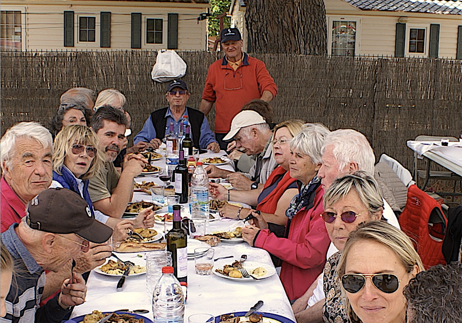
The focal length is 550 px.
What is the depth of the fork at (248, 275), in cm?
237.1
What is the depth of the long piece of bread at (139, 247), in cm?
271.5
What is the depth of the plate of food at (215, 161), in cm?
535.5
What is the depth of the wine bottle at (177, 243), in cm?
214.8
